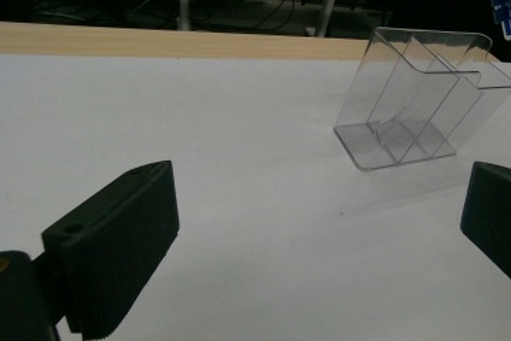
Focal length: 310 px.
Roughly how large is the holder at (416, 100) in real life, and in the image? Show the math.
True span ≈ 13.3 cm
Edge pixels: (346, 97), (499, 106)
Span in pixels = √((499 − 346)² + (106 − 97)²) = 153 px
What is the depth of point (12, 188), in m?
0.192
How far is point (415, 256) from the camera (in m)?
0.228
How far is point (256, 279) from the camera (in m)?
0.190
